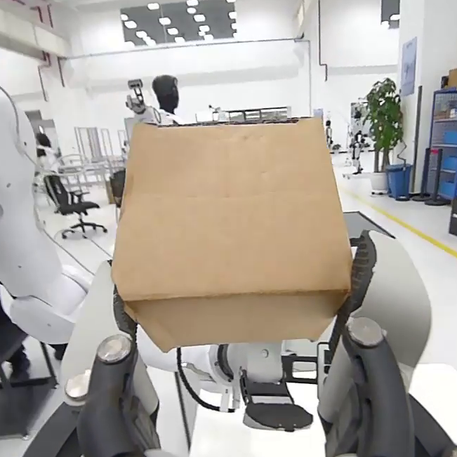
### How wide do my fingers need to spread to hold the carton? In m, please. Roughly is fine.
around 0.08 m

